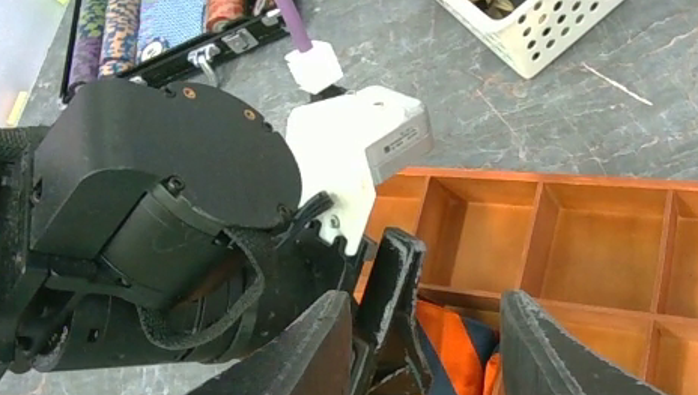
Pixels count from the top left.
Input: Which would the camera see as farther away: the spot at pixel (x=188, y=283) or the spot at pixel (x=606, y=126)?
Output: spot at pixel (x=606, y=126)
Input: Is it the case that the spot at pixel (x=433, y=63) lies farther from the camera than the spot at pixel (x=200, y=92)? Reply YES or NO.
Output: YES.
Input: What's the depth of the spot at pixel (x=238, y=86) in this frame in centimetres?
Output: 69.2
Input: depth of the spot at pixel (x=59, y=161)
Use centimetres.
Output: 19.8
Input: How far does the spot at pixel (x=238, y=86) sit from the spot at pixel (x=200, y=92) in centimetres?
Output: 48.7
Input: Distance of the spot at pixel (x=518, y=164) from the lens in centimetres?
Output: 49.4
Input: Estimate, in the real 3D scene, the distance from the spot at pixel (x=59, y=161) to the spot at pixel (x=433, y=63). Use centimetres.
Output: 42.5
